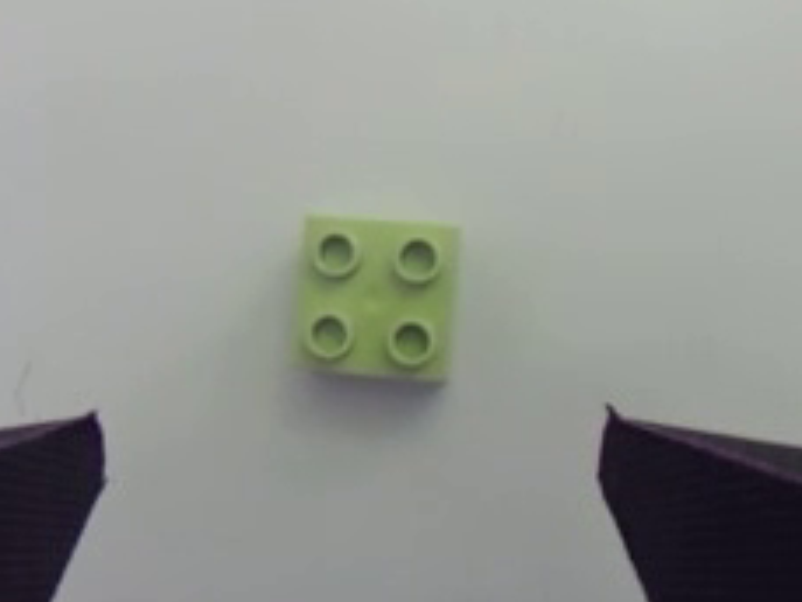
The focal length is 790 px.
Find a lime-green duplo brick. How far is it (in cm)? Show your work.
Pixel: (376, 271)
Opposite edges: (300, 293), (454, 303)
Size in pixels = √((454 − 300)² + (303 − 293)²) = 154 px
Real size ≈ 3.1 cm
Depth = focal length × real size / size in pixels = 790 × 3.1 / 154 = 15.9 cm
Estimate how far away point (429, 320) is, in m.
0.155
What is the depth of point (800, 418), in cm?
15.7
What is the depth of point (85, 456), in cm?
10.0
